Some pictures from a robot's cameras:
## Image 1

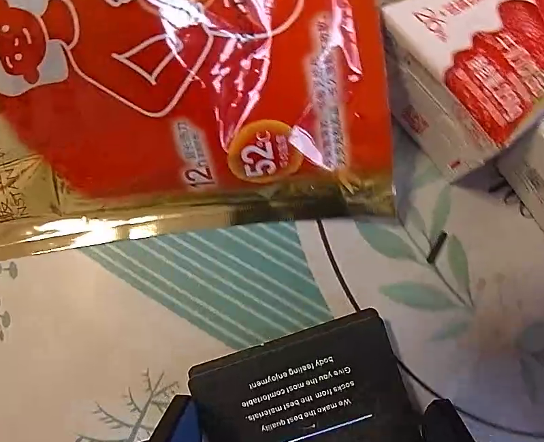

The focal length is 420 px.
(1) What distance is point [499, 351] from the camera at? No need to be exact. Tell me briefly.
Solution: The range from the camera to point [499, 351] is 11 cm.
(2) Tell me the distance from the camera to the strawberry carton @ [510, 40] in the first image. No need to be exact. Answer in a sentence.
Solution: From where the picture was taken, the strawberry carton @ [510, 40] in the first image is about 10 cm away.
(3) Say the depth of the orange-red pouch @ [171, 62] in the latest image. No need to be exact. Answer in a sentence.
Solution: By my estimate, the orange-red pouch @ [171, 62] in the latest image is 10 cm from the camera.
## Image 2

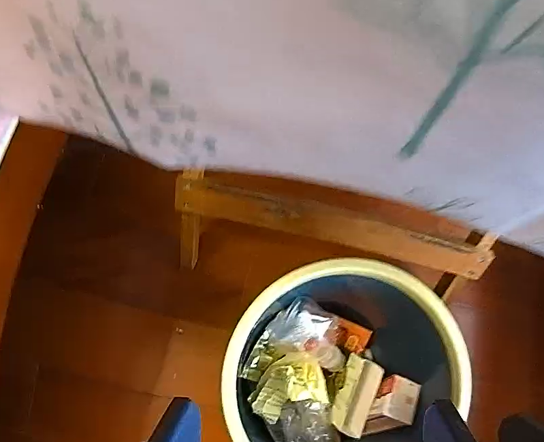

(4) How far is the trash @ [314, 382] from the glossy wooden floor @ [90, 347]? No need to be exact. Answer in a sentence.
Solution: The straight-line distance between the trash @ [314, 382] and the glossy wooden floor @ [90, 347] is 36 cm.
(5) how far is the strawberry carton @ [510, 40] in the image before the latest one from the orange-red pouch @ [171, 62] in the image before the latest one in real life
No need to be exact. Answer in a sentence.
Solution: Measured point to point, the orange-red pouch @ [171, 62] in the image before the latest one and the strawberry carton @ [510, 40] in the image before the latest one are 9 cm apart.
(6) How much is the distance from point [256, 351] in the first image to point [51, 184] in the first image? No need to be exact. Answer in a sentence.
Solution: The vector from point [256, 351] in the first image to point [51, 184] in the first image has a length of 9 cm.
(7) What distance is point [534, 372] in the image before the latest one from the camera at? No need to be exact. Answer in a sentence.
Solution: From the lens, point [534, 372] in the image before the latest one is about 11 cm away.
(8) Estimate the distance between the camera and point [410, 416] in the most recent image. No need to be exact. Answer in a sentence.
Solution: Point [410, 416] in the most recent image is at a depth of 44 cm.
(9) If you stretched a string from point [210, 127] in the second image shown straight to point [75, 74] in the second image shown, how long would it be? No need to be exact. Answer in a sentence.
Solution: The distance of point [210, 127] in the second image shown from point [75, 74] in the second image shown is about 5 cm.
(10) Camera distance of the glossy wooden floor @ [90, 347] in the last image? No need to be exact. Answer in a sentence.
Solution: The photo places the glossy wooden floor @ [90, 347] in the last image at a depth of 59 cm.
